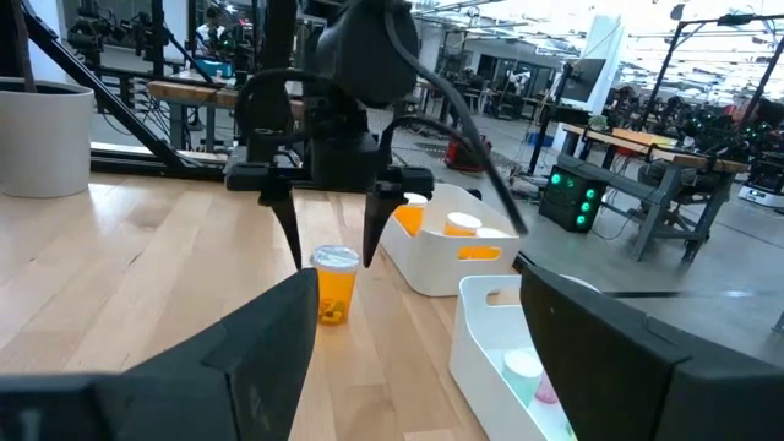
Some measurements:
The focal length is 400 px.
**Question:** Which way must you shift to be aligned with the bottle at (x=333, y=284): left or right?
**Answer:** left

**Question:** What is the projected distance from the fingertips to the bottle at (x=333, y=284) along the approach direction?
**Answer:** 9.0 inches

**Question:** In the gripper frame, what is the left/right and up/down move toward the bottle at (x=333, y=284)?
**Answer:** 2.6 inches left, 5.1 inches down

